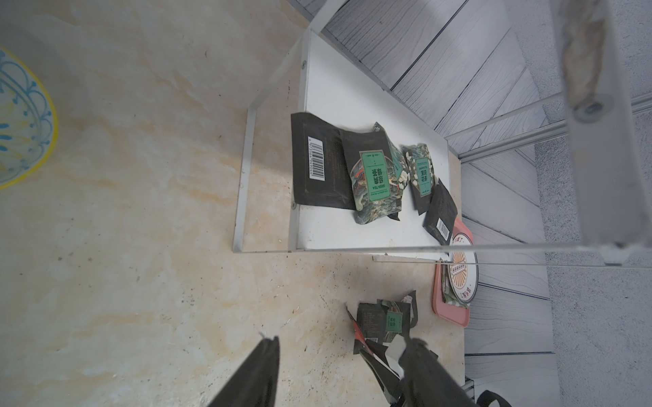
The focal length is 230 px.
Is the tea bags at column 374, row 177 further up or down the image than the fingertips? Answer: Up.
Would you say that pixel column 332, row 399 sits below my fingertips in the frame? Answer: Yes.
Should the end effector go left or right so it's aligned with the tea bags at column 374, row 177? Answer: Right.
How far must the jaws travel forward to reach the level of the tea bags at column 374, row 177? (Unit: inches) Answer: About 6.6 in.
